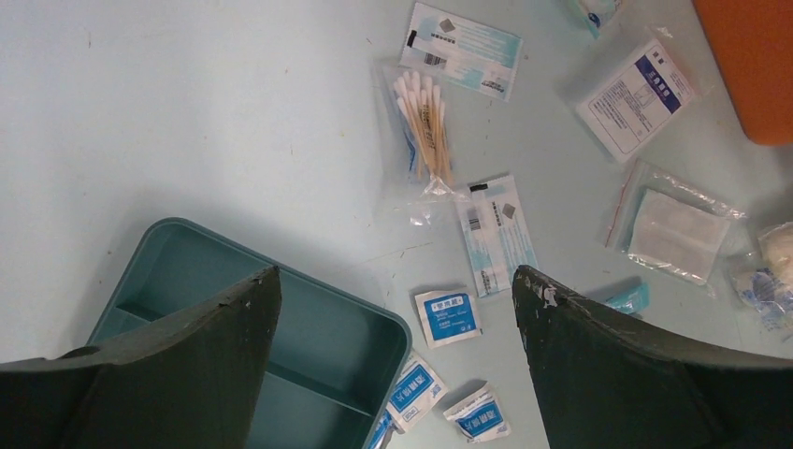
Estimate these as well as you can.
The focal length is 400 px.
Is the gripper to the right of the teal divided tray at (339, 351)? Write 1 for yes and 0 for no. 1
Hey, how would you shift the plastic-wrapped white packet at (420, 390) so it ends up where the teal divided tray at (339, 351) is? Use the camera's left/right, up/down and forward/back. 0.07 meters left; 0.04 meters up; 0.01 meters back.
